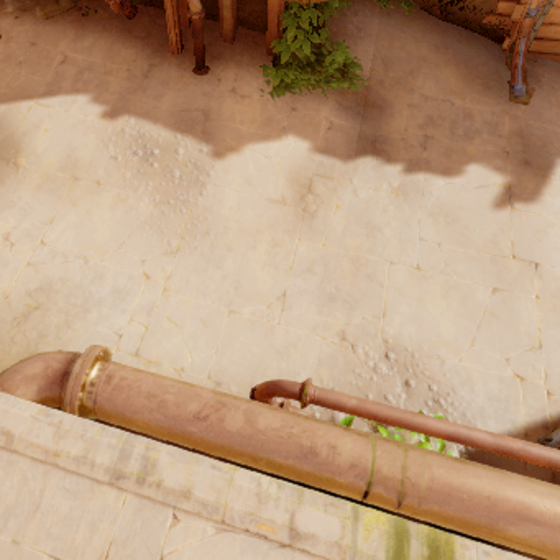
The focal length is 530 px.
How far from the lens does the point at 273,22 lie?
7.37 meters

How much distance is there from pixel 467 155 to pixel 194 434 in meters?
5.59

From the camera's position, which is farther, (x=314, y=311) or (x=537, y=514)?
(x=314, y=311)

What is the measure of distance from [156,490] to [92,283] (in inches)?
123

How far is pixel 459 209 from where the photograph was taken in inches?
290

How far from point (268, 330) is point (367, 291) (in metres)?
1.29

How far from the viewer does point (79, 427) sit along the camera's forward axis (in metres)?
3.70

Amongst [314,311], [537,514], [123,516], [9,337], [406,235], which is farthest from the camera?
[406,235]

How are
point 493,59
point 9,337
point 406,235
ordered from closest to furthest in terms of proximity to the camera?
point 9,337
point 406,235
point 493,59

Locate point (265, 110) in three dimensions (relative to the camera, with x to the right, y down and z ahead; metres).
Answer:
(-0.24, -2.50, 7.52)

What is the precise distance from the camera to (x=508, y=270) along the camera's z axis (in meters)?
6.92

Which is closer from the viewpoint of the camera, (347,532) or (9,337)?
(347,532)

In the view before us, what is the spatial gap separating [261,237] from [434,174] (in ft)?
8.69

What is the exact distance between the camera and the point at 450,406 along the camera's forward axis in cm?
594

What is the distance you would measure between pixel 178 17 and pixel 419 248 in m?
4.67

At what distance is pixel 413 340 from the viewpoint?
6.30 metres

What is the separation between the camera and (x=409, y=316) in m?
6.44

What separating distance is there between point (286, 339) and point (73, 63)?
529 centimetres

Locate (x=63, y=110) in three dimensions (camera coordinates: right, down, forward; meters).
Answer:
(-3.17, -2.47, 7.04)

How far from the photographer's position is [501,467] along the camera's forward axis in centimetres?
569

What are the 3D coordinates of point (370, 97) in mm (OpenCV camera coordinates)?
(1321, -2787, 8004)

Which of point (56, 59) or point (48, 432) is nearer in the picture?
point (48, 432)

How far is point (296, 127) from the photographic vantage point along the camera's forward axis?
7.51 metres
